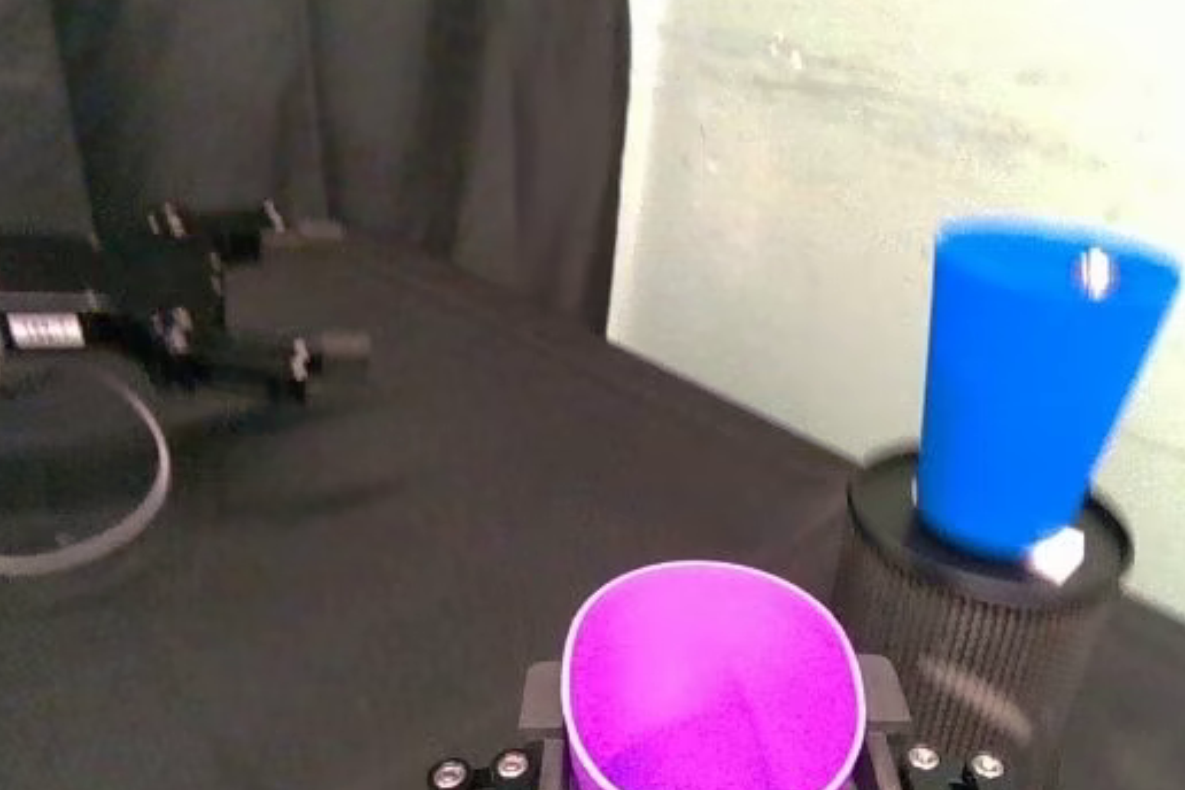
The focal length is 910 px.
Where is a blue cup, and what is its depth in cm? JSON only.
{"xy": [1048, 313], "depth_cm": 21.8}
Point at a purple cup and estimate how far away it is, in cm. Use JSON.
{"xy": [713, 680], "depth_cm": 17.1}
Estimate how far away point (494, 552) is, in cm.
40.6
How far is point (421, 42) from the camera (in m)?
0.832
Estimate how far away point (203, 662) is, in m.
0.325
